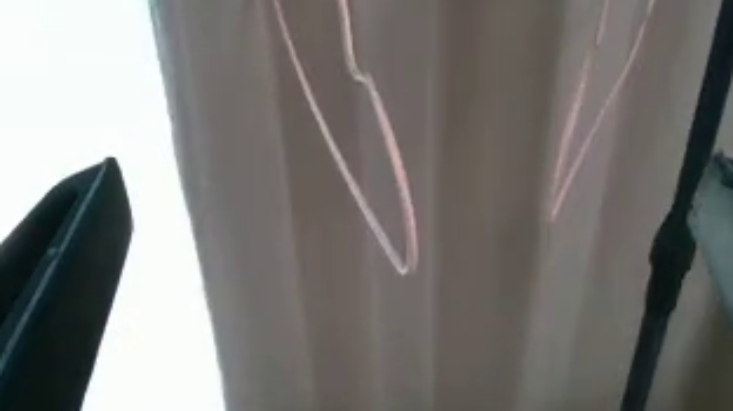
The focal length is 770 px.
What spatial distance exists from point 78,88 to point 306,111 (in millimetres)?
404

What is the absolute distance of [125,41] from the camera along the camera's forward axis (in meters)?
0.983

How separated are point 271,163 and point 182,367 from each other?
0.666 metres

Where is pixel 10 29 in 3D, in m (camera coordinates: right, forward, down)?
(-0.451, 0.962, -0.223)

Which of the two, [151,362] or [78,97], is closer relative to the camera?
[78,97]

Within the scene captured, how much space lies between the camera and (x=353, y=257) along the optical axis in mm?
891

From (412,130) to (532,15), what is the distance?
166 millimetres

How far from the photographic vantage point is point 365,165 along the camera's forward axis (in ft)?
2.692

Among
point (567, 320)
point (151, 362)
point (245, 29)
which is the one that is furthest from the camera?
point (151, 362)

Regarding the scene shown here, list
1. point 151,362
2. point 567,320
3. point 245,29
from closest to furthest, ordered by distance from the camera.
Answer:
point 245,29 → point 567,320 → point 151,362

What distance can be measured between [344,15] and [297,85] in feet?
0.295

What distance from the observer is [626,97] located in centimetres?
80.9

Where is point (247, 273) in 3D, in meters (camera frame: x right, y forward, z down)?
(-0.140, 0.895, 0.079)

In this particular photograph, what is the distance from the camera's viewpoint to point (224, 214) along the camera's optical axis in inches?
33.19

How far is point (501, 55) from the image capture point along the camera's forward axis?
0.773 m

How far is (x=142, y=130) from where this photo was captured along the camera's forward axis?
106.6 cm

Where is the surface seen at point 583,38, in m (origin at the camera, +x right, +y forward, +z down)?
(0.214, 0.762, -0.166)

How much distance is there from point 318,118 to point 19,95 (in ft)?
1.570

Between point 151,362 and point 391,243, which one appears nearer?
point 391,243

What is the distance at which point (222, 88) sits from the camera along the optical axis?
760mm

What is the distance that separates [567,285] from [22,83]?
29.56 inches

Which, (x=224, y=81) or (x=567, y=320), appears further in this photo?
(x=567, y=320)

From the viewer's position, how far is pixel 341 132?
796 mm
